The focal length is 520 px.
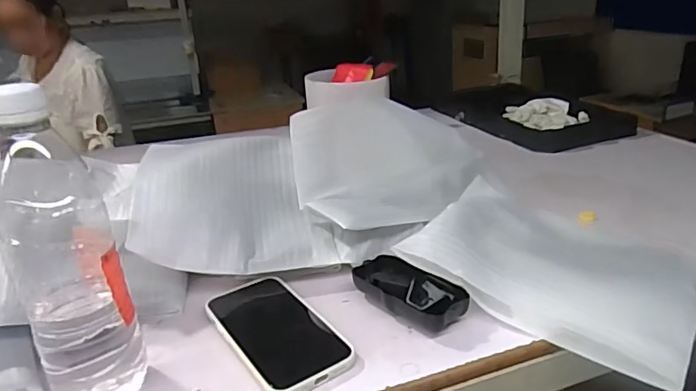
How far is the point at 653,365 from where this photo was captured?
37.9cm

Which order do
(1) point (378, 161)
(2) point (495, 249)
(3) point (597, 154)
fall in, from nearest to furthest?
(2) point (495, 249) < (1) point (378, 161) < (3) point (597, 154)

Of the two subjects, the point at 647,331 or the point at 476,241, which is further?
the point at 476,241

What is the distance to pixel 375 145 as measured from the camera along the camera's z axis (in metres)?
0.560

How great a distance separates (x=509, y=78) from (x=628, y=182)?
612 millimetres

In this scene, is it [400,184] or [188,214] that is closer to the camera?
[188,214]

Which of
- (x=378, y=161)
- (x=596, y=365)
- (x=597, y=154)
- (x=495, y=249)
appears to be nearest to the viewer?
(x=596, y=365)

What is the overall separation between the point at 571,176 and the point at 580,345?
1.245ft

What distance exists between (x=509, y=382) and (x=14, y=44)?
1.699m

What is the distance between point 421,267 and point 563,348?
0.137 meters

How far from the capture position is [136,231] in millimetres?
483

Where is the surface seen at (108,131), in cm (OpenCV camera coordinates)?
(-73.0, -19.6, 167.4)

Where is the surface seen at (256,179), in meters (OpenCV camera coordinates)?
(-0.104, -0.019, 0.613)

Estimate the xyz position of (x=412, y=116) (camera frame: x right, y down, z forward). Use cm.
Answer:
(7.0, -8.6, 56.5)

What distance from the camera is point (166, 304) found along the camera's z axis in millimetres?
504

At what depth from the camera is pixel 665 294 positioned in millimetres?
437

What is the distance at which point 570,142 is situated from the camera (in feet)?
2.962

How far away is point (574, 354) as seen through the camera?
400 millimetres

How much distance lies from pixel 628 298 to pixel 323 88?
68.5 centimetres

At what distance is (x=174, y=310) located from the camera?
1.650ft

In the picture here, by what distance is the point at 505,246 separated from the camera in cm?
49.0

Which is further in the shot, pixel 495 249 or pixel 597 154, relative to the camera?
pixel 597 154

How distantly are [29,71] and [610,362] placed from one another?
1.784m
